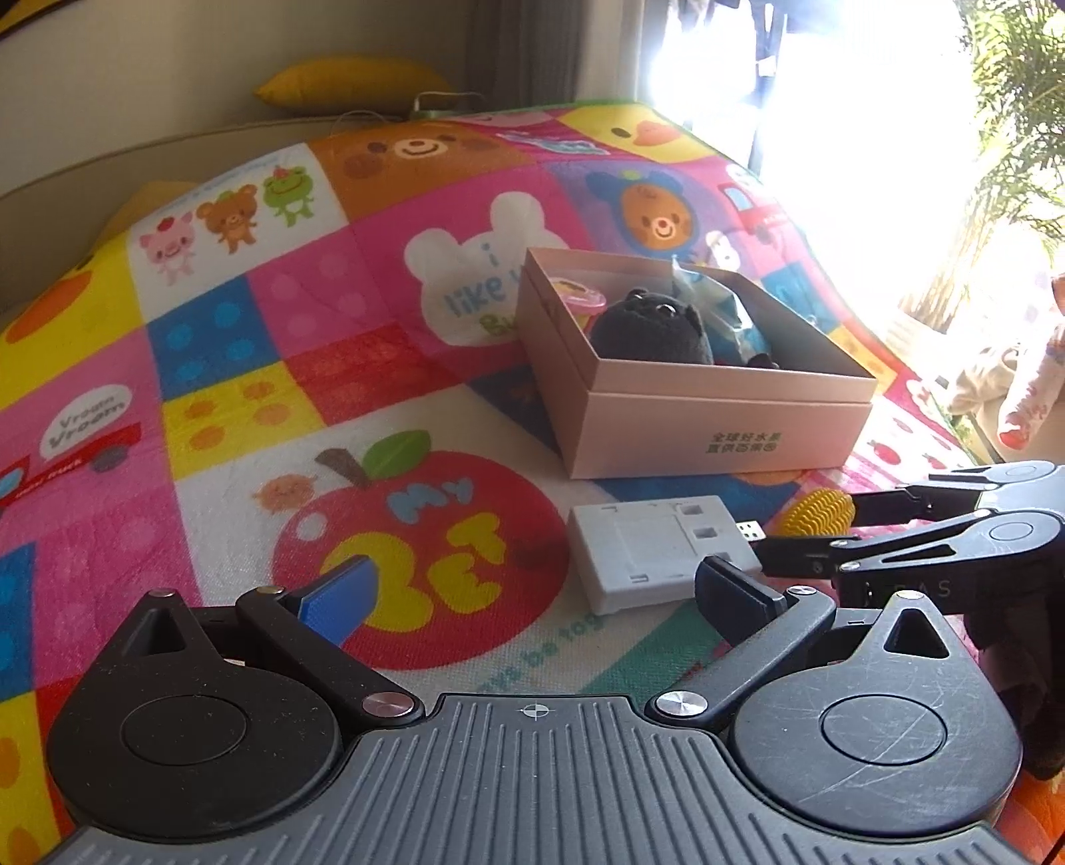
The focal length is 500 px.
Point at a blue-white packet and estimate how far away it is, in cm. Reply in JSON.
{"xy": [733, 337], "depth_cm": 30.1}
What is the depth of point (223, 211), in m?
0.339
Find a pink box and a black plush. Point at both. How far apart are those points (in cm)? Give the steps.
Pink box: pixel (623, 418), depth ≈ 23.7 cm
Black plush: pixel (645, 325), depth ≈ 24.1 cm
Gap in the image plane ≈ 4.9 cm
Depth gap = 24.1 - 23.7 = 0.4 cm
Distance = √(gap in the image plane² + depth gap²) = √(4.9² + 0.4²) = 4.9 cm
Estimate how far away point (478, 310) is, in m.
0.400
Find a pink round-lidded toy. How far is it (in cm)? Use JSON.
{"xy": [586, 295], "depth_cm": 35.8}
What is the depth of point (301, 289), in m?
0.357
